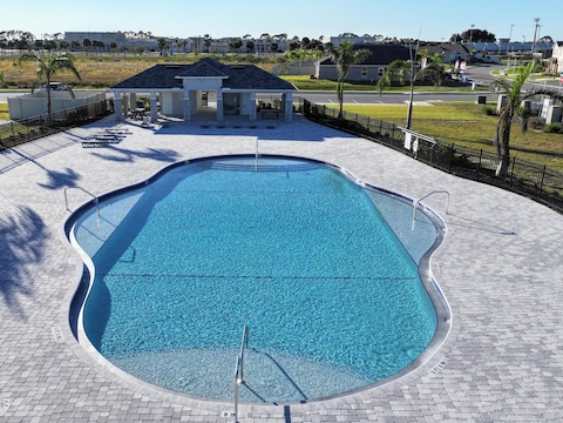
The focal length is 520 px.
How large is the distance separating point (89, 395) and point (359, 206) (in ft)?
46.5

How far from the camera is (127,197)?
20.8 metres

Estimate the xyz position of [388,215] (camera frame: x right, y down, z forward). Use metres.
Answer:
(4.07, 0.16, 19.93)

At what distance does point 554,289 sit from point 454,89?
56594 mm

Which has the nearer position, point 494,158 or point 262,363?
point 262,363

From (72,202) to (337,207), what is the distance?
33.9 feet

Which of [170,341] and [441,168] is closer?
[170,341]

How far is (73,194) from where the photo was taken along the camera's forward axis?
20059 mm

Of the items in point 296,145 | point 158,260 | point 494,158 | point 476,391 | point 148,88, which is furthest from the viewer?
point 148,88

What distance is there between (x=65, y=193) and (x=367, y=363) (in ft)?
42.7

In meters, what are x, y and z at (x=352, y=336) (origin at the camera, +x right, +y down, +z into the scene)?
(1.66, 2.94, 12.29)

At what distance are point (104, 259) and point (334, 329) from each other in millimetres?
7503

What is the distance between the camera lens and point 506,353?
1076cm

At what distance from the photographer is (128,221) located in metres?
18.7

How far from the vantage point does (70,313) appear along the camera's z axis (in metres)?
11.9

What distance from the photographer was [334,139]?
32.2m

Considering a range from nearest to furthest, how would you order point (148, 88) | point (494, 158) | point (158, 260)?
point (158, 260) < point (494, 158) < point (148, 88)

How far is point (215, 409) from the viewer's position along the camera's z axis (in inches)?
349

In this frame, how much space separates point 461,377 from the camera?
32.6 ft

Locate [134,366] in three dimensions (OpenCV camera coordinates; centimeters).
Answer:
(-312, 327, 1077)

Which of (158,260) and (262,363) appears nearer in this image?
(262,363)

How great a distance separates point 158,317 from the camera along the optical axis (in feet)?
41.2

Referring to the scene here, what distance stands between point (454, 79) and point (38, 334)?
73.6 metres
